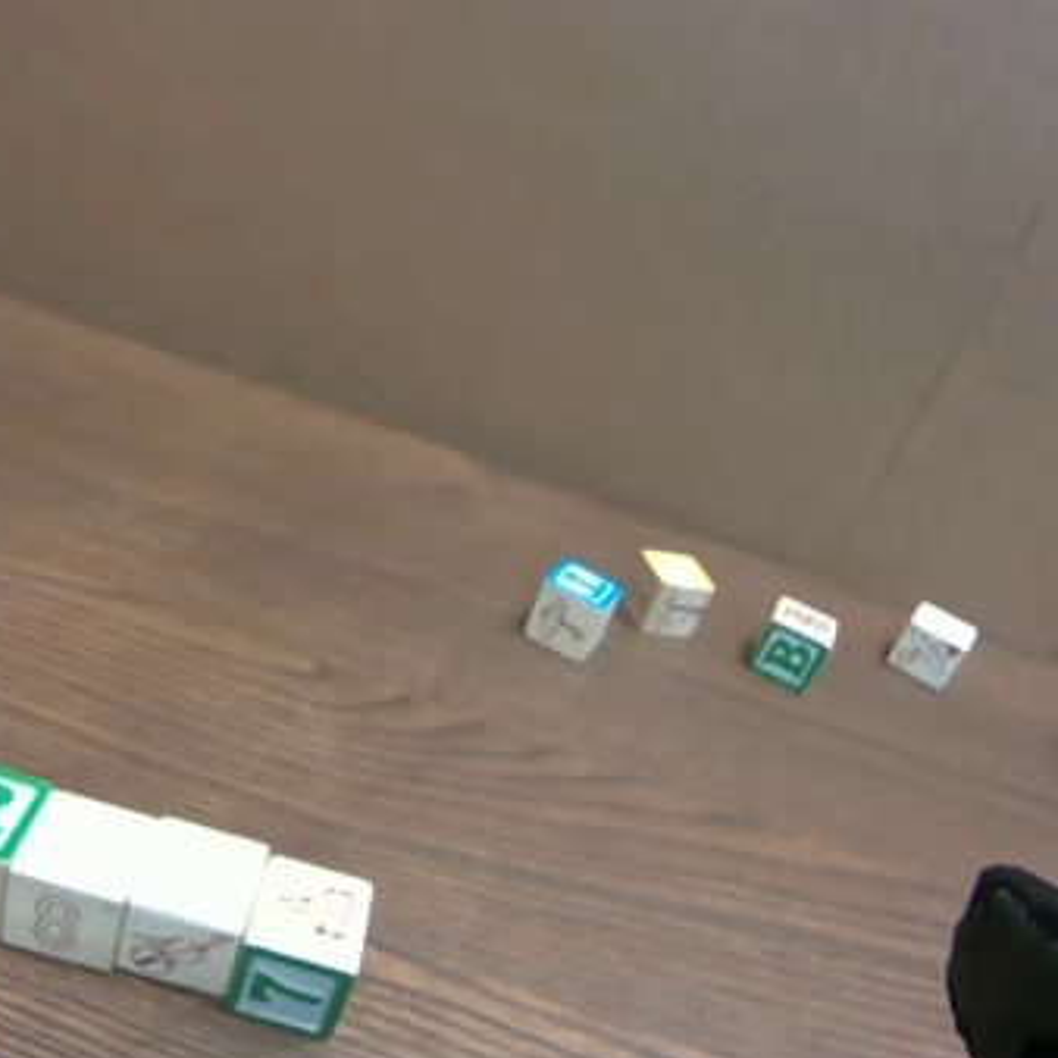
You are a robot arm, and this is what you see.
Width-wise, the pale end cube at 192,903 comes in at 30 mm.
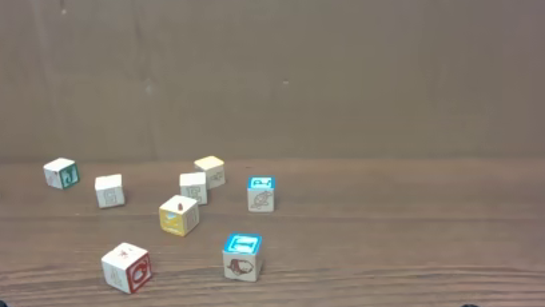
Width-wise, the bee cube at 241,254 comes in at 34 mm.
